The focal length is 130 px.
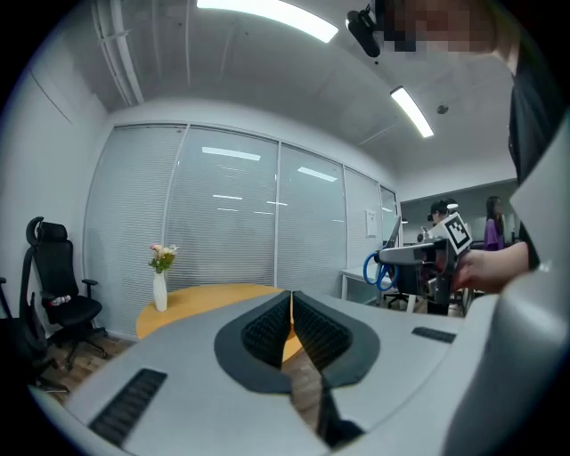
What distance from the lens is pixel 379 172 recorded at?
2458 millimetres

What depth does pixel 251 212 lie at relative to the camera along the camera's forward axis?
4.387 ft

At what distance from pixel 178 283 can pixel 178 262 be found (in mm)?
207

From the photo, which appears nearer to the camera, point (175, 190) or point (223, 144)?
point (175, 190)

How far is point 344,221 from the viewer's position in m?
1.830

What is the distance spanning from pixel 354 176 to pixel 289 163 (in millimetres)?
1222

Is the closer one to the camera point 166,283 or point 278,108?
point 166,283

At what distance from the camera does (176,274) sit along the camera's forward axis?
39.79 inches

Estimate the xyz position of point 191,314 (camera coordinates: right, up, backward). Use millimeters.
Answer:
(-503, -465, -546)

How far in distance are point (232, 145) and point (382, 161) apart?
317.5 cm

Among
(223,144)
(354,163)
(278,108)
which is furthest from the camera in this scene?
(354,163)

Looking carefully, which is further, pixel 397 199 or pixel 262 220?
pixel 397 199

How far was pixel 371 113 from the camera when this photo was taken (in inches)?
74.20

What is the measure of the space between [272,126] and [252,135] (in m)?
0.344

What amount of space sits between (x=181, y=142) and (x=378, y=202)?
10.308ft

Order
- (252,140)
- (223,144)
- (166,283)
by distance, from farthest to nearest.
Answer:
(252,140), (223,144), (166,283)

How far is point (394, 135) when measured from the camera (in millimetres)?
2253

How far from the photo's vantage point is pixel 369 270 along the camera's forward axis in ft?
5.369

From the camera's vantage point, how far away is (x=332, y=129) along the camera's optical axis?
1.942 metres

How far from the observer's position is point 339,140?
199.3 centimetres

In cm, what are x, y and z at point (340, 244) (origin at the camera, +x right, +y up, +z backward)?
(74.9, -24.2, -176.7)

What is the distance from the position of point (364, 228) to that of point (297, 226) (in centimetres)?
125.7

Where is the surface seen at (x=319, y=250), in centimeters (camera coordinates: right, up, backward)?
(40.7, -29.4, -161.7)
